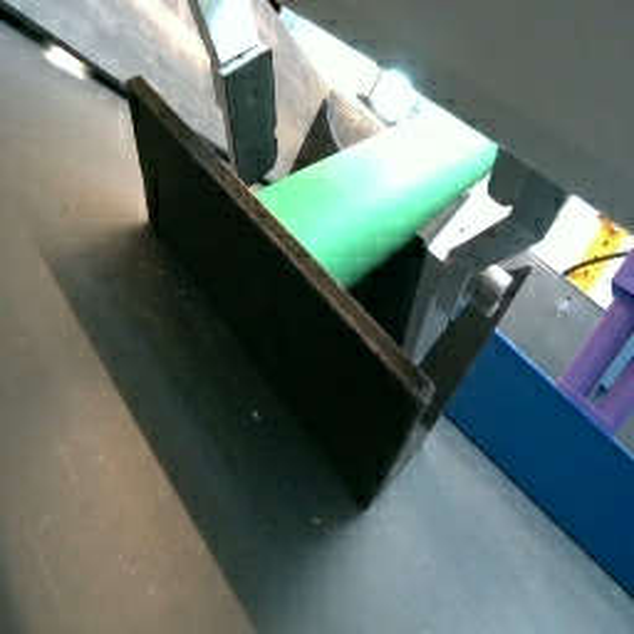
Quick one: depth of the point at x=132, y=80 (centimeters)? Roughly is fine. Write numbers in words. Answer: Thirteen centimetres.
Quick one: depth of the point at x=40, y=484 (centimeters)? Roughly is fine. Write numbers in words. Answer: Six centimetres.
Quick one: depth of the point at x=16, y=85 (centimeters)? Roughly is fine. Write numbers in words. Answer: Seventeen centimetres.
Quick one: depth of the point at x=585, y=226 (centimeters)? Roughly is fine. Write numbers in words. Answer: One hundred eighty-seven centimetres.
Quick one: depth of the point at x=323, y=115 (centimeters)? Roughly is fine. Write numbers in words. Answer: Twenty centimetres.
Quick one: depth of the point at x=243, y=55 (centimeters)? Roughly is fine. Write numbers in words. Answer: Fourteen centimetres.
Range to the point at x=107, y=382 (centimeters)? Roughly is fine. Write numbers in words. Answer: Eight centimetres.
